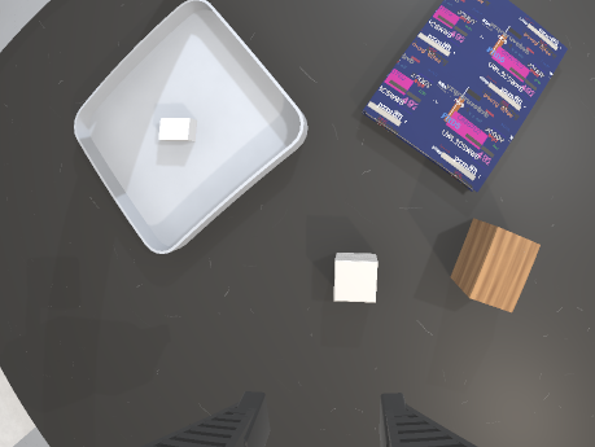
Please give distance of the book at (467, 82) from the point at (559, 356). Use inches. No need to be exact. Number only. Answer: 13
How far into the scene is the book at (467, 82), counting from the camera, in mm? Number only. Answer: 323
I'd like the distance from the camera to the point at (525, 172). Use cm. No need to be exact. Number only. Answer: 34
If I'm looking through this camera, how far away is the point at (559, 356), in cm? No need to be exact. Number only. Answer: 35
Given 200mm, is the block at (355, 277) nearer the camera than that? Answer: No.
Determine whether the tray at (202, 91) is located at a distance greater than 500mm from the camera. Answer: No.
